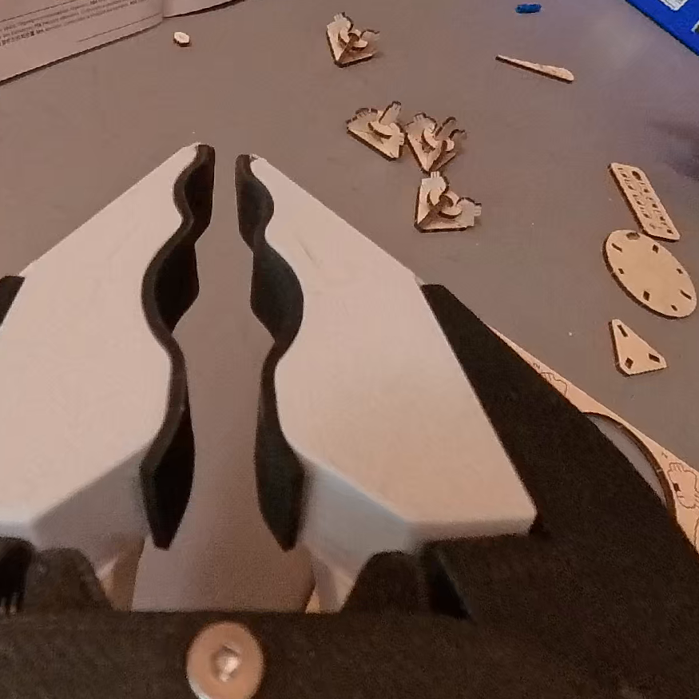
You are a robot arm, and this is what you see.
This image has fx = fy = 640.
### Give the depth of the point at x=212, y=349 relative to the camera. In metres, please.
approx. 0.231 m

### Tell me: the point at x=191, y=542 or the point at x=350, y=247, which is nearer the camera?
the point at x=350, y=247

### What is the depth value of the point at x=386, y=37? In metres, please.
approx. 0.373 m

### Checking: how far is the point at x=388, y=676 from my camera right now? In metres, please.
approx. 0.057 m

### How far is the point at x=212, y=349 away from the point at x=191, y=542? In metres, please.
approx. 0.064 m

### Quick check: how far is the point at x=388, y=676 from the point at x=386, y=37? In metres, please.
approx. 0.383 m

